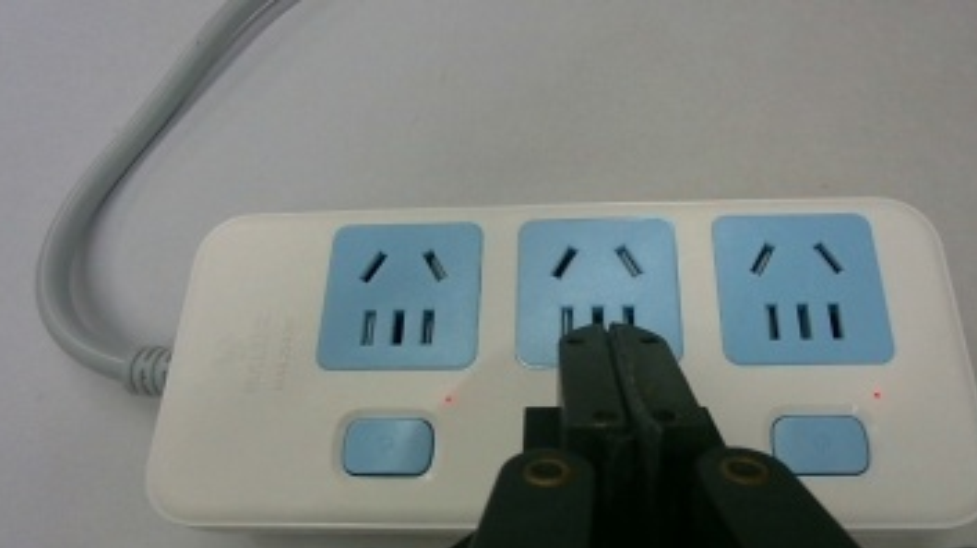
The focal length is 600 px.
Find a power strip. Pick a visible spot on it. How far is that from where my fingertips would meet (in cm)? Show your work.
Where the fingertips would meet: pixel (610, 372), depth ≈ 11.4 cm
Power strip: pixel (247, 344), depth ≈ 12.9 cm
Forward = object depth − fingertip depth = 12.9 − 11.4 = 1.5 cm
Right of the fingertips ≈ -7.7 cm
Down from the fingertips ≈ -0.5 cm
Total distance = √(forward² + right² + down²) = √(1.5² + (-7.7)² + (-0.5)²) = 7.9 cm
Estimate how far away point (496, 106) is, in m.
0.182
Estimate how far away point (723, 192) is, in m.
0.167
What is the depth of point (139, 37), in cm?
20.0
